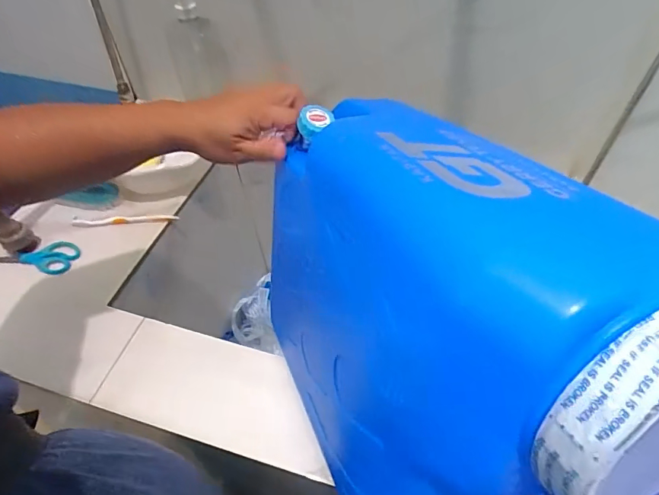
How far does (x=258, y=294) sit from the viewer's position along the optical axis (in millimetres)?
1063

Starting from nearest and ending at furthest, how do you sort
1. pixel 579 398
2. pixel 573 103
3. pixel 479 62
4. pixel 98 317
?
pixel 579 398 → pixel 98 317 → pixel 479 62 → pixel 573 103

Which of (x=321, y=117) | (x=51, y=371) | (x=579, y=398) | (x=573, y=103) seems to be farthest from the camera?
(x=573, y=103)

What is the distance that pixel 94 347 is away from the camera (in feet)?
1.93

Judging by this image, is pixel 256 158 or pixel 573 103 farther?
pixel 573 103

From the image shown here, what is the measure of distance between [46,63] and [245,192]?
50.5cm

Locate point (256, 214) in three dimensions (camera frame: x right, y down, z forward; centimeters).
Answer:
(-17.8, -8.0, 105.1)

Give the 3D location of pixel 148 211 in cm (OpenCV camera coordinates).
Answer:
(-31.3, -6.3, 75.1)

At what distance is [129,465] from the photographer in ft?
1.16

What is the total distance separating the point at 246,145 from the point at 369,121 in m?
0.15

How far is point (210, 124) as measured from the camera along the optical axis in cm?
45.1

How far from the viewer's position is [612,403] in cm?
16.5

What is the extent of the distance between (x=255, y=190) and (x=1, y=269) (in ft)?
1.63

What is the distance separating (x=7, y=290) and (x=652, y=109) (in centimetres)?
97.2

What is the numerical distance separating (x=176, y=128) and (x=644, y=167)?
0.69 m

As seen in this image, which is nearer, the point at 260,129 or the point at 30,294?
the point at 260,129

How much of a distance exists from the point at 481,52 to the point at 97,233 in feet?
2.29

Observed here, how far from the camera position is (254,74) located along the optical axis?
79.7 centimetres

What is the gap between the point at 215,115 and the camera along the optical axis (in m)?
0.45

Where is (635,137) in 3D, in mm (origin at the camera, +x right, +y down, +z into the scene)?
(450, -162, 638)

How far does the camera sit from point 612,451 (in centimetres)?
16.3

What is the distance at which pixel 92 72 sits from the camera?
93.4 cm

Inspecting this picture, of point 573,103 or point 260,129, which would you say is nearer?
point 260,129
